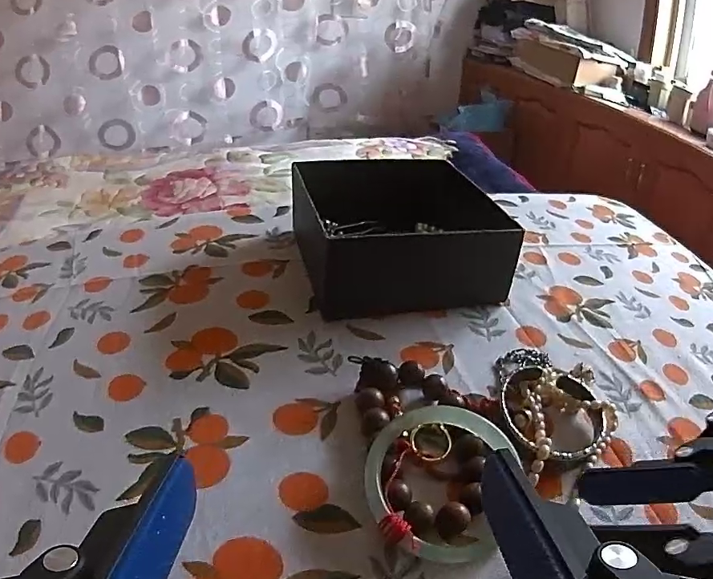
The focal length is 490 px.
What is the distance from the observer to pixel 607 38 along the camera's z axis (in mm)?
1794

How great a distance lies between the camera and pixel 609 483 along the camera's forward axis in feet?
0.574

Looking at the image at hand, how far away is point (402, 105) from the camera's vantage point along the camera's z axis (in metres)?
2.205

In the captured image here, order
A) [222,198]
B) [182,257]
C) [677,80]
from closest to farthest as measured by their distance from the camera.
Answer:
[182,257] < [222,198] < [677,80]

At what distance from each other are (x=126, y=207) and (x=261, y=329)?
0.923 meters

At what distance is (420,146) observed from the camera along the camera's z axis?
149.8cm

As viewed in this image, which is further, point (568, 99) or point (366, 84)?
point (366, 84)

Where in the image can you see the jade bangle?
(426, 484)

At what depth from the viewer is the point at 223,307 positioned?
304 millimetres

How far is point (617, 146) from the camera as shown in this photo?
1460 mm

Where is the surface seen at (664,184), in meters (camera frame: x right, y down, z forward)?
(0.961, -0.346, 1.304)

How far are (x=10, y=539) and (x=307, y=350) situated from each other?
0.187 metres

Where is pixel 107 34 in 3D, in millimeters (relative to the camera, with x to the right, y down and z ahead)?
(-990, -1059, 1624)

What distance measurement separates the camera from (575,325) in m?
0.314

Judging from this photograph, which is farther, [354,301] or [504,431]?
[354,301]

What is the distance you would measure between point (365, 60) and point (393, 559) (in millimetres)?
2190

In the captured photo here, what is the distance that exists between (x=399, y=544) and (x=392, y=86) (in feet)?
7.296

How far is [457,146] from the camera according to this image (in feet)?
4.851
